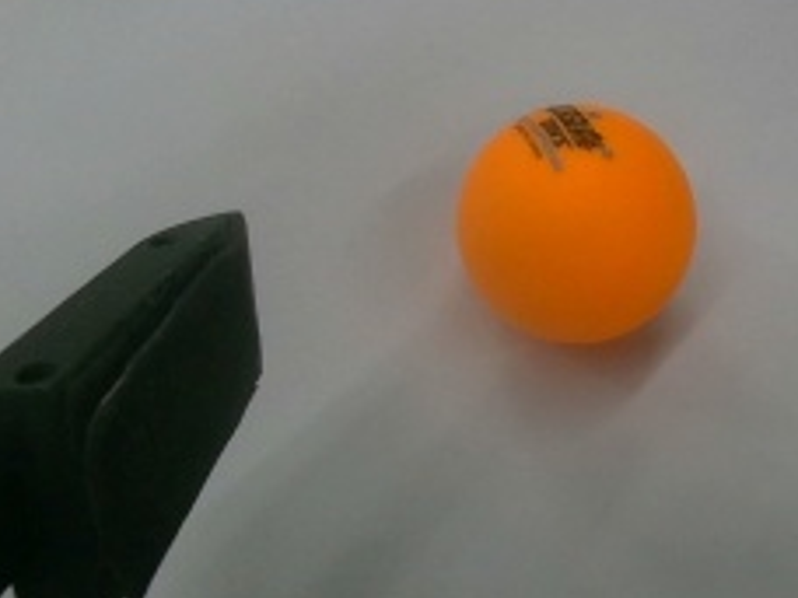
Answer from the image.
Operator: How wide is the orange ball, for grasping purposes, in millimetres? Answer in JSON.
Robot: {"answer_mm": 38}
